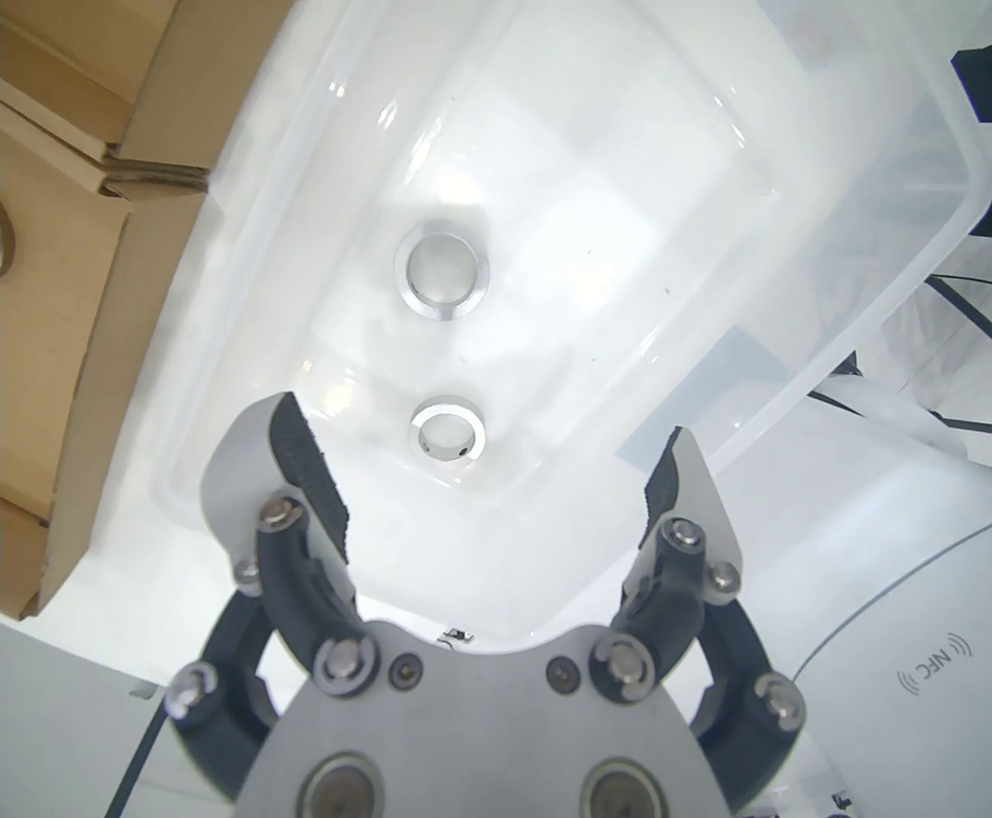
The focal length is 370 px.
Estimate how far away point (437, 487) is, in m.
0.260
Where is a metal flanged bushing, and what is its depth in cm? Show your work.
Pixel: (463, 447)
Edges: (409, 429), (485, 429)
Apparent span = 485 - 409 = 76 px
Actual span ≈ 4.7 cm
Depth = focal length × actual span / apparent span = 370 × 4.7 / 76 = 22.9 cm
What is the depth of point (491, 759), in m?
0.049
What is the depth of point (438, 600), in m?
0.285
